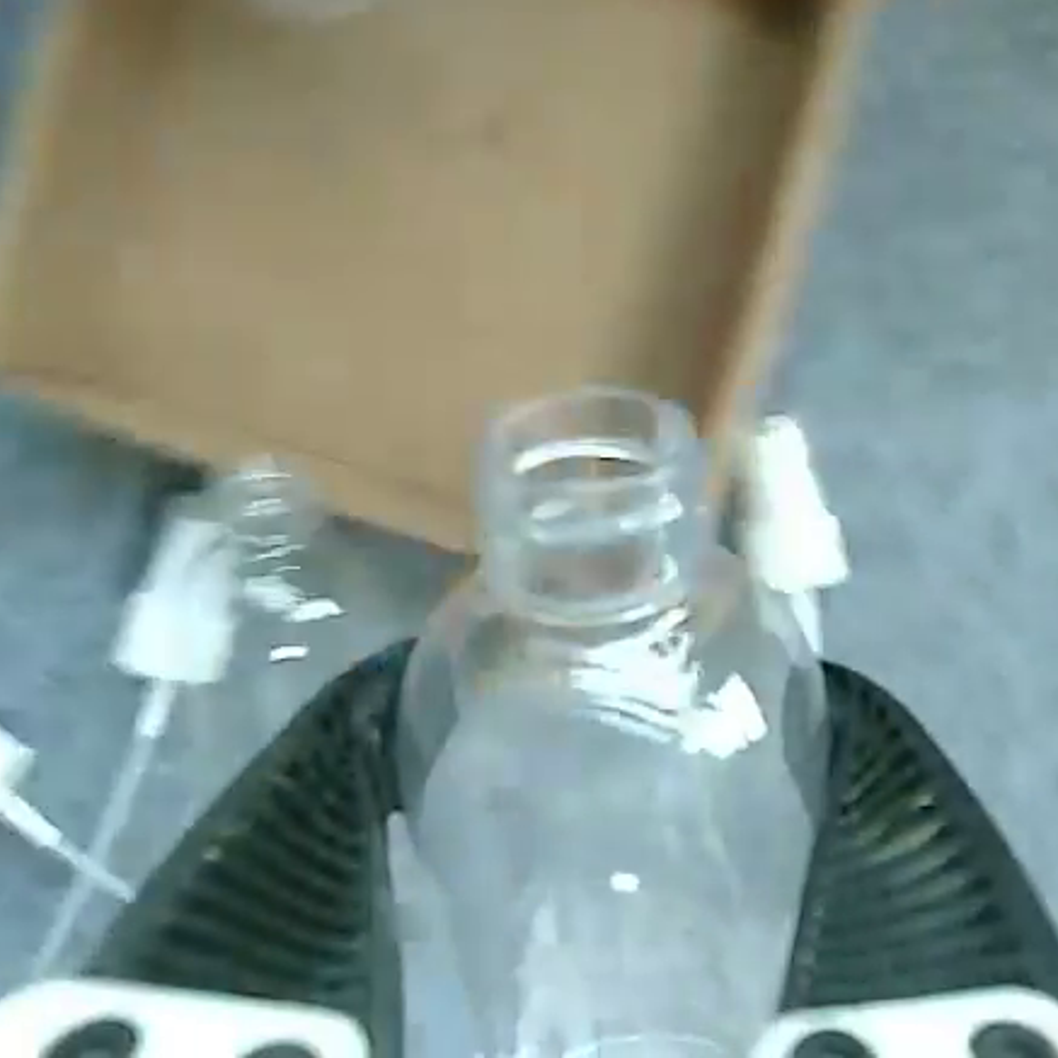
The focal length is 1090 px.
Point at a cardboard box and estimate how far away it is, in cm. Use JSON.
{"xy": [526, 180], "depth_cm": 26.4}
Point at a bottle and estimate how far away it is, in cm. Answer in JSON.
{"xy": [596, 633], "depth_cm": 9.7}
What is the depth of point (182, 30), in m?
0.24
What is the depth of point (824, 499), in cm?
27.6
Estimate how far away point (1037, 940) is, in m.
0.08
